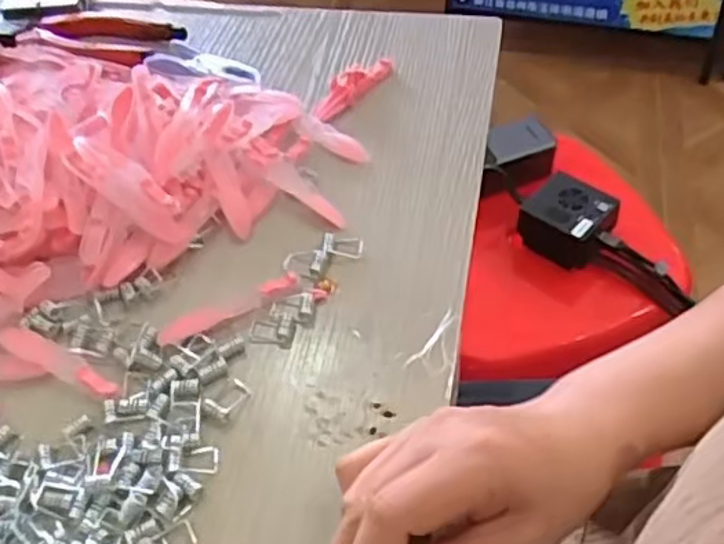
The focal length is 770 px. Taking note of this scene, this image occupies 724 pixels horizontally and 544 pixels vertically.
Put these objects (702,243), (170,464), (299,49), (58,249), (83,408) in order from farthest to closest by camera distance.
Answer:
(702,243) → (299,49) → (58,249) → (83,408) → (170,464)

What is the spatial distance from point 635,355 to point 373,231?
15.4 cm

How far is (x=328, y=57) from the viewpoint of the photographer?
53.3 centimetres

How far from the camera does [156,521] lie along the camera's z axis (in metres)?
0.327

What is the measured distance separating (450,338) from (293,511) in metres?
0.114

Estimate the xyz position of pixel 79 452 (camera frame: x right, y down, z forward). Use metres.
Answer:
(-0.128, 0.081, 0.350)

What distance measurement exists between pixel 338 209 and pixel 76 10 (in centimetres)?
28.9

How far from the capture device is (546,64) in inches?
70.59

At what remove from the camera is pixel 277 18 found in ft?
1.875

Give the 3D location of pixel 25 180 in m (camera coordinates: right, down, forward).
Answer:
(-0.179, -0.049, 0.412)

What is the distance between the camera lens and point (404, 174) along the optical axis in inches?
18.17

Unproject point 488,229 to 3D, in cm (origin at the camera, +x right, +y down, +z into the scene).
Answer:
(13.6, -4.5, 82.5)

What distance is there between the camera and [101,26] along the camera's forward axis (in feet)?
1.863

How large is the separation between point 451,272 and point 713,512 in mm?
204

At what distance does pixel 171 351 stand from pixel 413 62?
264 millimetres

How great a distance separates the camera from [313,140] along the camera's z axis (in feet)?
1.560

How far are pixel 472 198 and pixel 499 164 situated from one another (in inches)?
14.62

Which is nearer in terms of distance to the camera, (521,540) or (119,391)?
(521,540)

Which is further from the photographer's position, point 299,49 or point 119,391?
point 299,49

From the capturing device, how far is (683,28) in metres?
1.745

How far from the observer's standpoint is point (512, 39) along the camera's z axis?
1.794 meters

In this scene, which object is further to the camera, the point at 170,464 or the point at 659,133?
the point at 659,133

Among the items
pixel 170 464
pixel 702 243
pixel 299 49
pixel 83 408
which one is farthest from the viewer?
pixel 702 243
